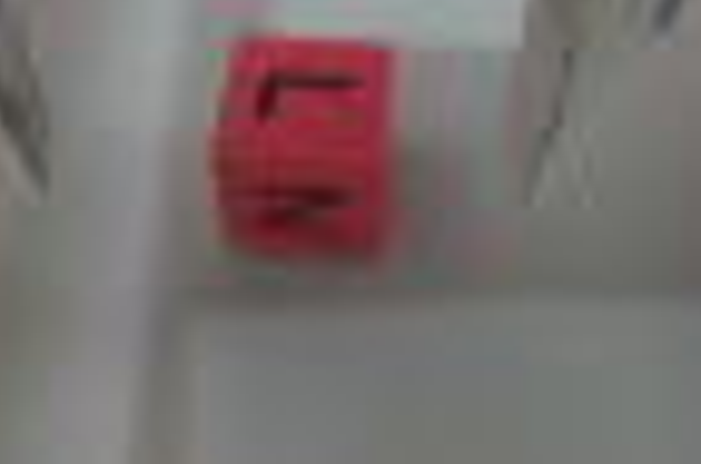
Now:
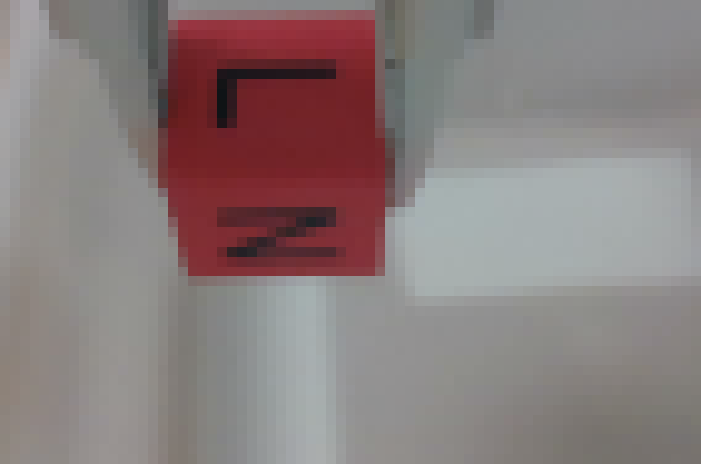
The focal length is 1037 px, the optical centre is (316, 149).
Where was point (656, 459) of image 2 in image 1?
[541, 221]
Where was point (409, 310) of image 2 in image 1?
hidden
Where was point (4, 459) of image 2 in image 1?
out of view
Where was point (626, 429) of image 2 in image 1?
[513, 190]
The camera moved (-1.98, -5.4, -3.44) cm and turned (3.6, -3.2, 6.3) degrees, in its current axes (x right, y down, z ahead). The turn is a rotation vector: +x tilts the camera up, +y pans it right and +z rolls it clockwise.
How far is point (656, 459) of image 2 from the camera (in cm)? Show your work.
Same point in image 1: (541, 221)
Lens distortion: small
With the camera's turn undone = (541, 221) rotated by (-3.6, 3.2, -6.3) degrees = (614, 259)
Shift in y = 259 - 459 = -200 px
Pixels from centre = 259 - 149 = 110 px
Depth = (focal length * move down - pixels from centre * move ahead) / shift = (1037 * (-5.4) - 110 * (-3.44)) / (-200) = (-5599.8 - (-378.4)) / (-200) = -5221.4 / (-200) = 26.1 cm
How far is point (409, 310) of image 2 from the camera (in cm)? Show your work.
Same point in image 1: hidden, so can't triangulate
Depth ≈ 30.0 cm
